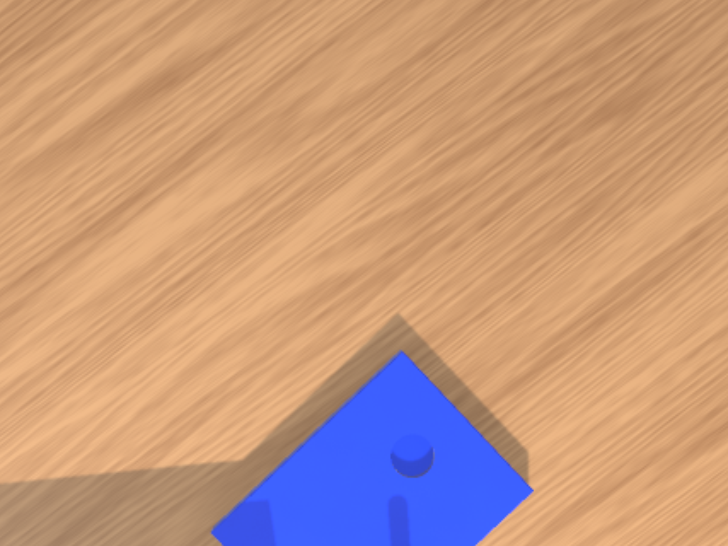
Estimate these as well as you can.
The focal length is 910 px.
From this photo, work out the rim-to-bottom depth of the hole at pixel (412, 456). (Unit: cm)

about 0.4 cm

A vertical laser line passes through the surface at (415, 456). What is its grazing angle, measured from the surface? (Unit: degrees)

about 90 deg

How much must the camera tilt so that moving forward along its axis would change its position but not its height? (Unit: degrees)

about 87 deg

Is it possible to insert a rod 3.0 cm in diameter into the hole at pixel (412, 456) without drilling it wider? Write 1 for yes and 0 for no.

0

